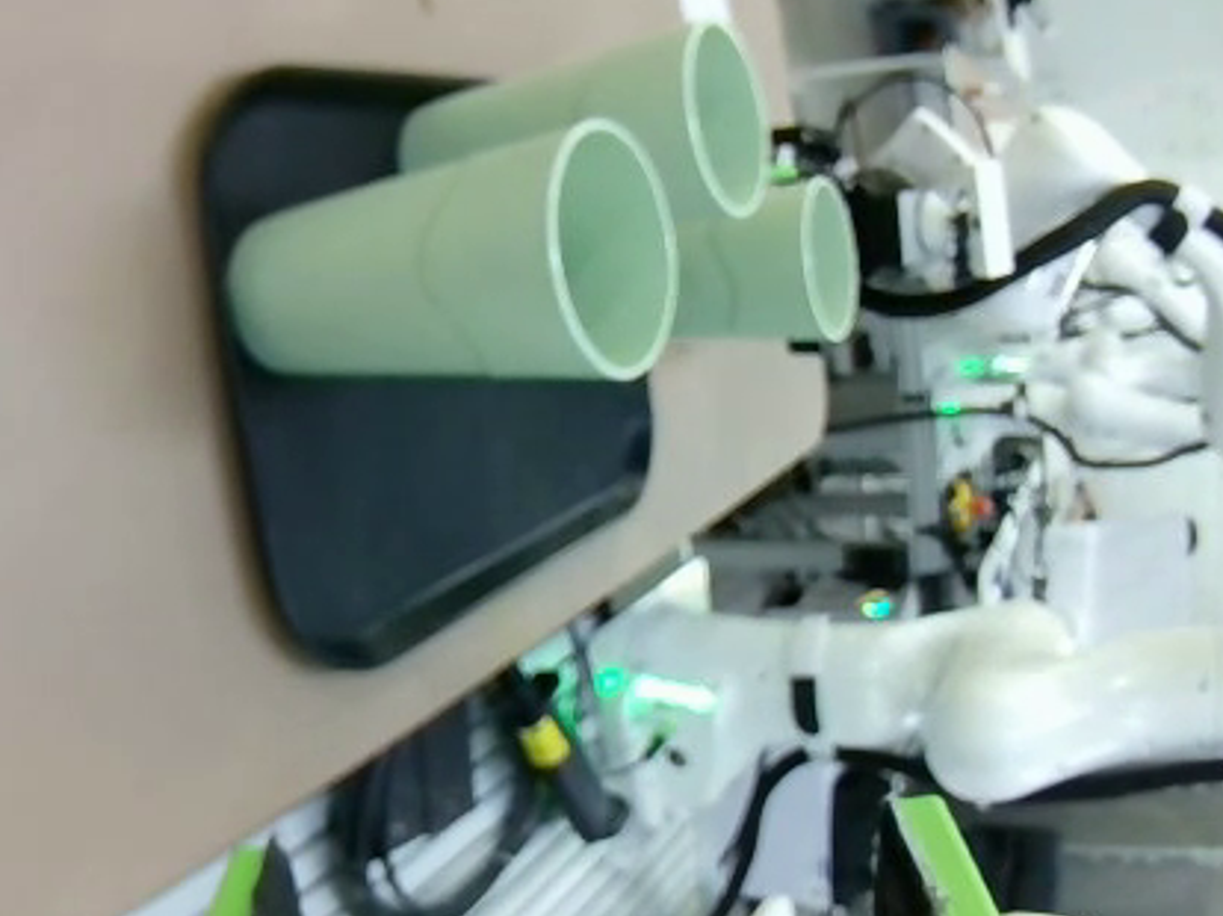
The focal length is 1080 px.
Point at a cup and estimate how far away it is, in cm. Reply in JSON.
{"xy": [506, 261], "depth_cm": 32.8}
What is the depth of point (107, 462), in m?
0.368
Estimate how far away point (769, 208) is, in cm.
52.5
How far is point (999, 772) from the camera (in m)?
0.750
